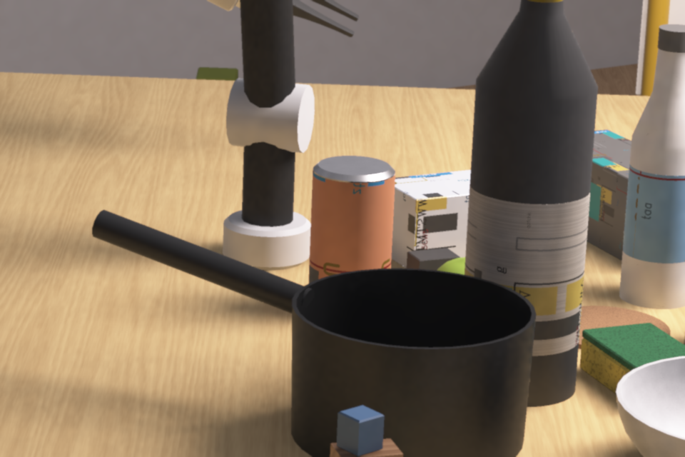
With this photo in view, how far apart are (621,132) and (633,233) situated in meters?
0.569

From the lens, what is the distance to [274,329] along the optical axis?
184.0cm

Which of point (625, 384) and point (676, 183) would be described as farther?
point (676, 183)

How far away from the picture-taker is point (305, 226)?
1.993 metres

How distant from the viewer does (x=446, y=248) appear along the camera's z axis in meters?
1.931

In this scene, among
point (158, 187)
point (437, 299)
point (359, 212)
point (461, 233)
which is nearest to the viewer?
point (437, 299)

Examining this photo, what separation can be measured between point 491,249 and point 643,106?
955 millimetres

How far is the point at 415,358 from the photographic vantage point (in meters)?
1.537

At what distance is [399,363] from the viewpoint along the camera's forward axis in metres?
1.539

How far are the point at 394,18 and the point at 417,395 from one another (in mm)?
4098

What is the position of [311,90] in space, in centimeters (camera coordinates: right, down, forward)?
(-2.6, -11.7, 197.8)

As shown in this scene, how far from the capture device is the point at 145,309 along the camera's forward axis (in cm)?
187.3

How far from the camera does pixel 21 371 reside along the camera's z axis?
1730 mm

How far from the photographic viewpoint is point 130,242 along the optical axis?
168.4cm

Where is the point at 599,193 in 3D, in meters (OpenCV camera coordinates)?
(0.228, -0.031, 2.070)

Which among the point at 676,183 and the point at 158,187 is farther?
the point at 158,187

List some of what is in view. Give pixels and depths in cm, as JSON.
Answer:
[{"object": "pot", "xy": [378, 377], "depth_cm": 154.6}]

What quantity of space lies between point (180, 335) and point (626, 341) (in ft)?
1.140
